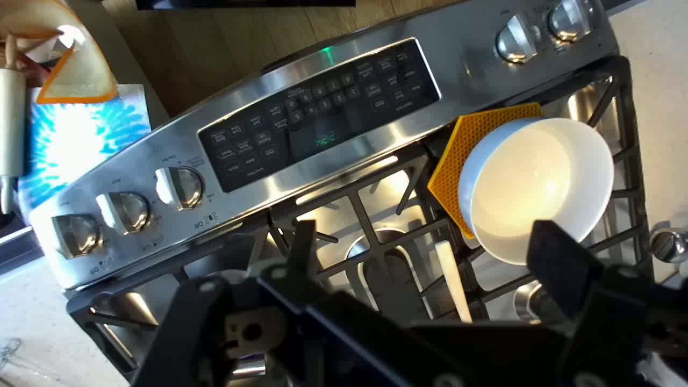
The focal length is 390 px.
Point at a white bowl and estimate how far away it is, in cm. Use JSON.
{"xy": [538, 183], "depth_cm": 53.8}
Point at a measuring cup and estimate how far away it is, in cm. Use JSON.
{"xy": [668, 245], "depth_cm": 62.9}
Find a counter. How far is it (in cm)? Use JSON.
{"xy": [659, 107], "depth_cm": 55.4}
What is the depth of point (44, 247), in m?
0.489
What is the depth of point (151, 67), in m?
1.208
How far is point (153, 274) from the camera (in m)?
0.499
